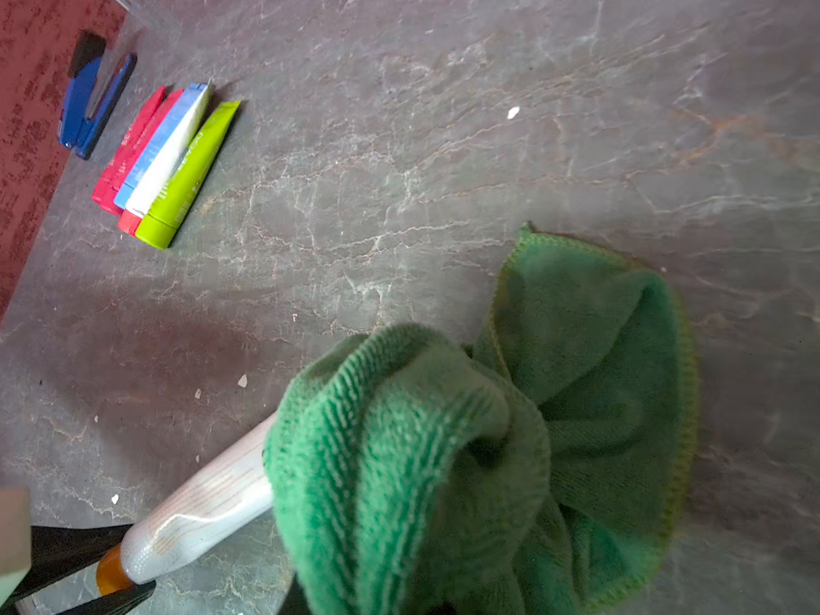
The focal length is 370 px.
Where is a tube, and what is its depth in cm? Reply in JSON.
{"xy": [227, 494], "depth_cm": 19.1}
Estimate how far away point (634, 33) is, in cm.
19.4
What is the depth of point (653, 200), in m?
0.170
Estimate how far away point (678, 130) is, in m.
0.172
